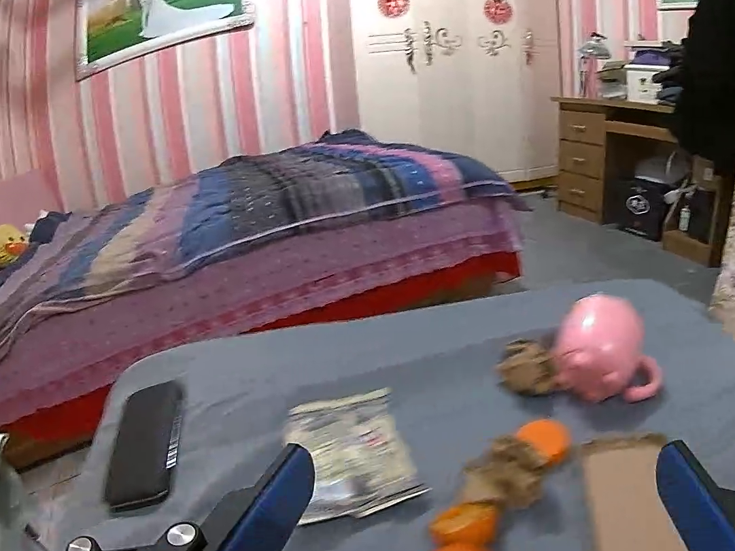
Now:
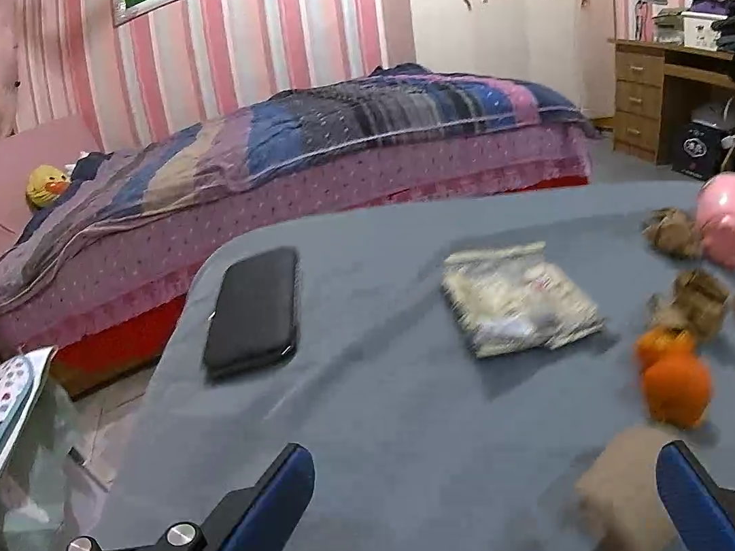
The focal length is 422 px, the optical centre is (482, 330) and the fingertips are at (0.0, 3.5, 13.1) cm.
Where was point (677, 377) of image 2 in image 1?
out of view
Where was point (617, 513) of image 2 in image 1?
out of view
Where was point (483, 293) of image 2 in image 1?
[316, 450]
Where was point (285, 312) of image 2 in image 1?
[162, 457]
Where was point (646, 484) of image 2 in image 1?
out of view
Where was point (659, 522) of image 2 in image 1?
out of view
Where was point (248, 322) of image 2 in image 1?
[134, 463]
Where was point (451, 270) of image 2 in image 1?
[296, 422]
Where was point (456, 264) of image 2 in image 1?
[301, 415]
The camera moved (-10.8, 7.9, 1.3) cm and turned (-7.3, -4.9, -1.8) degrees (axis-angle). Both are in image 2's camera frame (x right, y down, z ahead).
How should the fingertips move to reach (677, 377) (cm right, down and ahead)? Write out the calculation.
In image 1: out of view, so can't triangulate
Depth ≈ 21.0 cm
Right of the camera ≈ 10.6 cm
Down from the camera ≈ 2.5 cm
Offset = (right, down, depth) - fingertips = (10.6, 2.5, 21.0) - (0.0, 3.5, 13.1) = (10.6, -1.0, 7.9) cm
If I closed now, would that point be between the fingertips? no
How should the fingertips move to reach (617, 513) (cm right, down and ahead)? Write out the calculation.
In image 1: out of view, so can't triangulate
Depth ≈ 15.3 cm
Right of the camera ≈ 5.5 cm
Down from the camera ≈ 7.4 cm
Offset = (right, down, depth) - fingertips = (5.5, 7.4, 15.3) - (0.0, 3.5, 13.1) = (5.5, 3.9, 2.2) cm
If I closed now, would that point be between the fingertips? no
